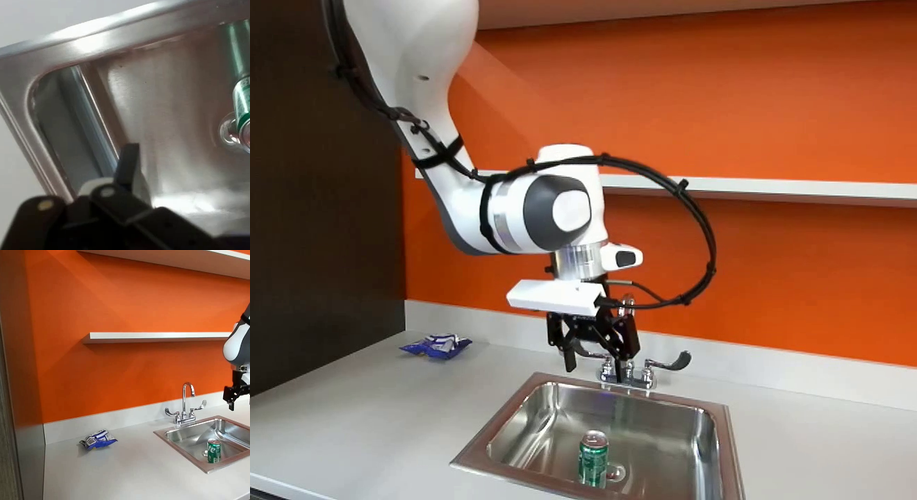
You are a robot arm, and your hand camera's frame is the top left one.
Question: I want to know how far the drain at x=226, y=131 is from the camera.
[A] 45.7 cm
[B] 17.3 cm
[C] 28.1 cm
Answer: A

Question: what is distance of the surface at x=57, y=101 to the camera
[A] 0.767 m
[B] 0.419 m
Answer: B

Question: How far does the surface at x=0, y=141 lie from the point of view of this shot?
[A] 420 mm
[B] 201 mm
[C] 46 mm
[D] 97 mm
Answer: A

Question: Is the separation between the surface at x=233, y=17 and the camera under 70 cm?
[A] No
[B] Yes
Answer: B

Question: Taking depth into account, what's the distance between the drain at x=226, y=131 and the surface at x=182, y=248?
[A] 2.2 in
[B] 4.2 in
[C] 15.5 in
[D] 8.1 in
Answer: C

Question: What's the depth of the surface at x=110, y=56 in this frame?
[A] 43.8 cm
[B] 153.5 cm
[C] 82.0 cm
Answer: A

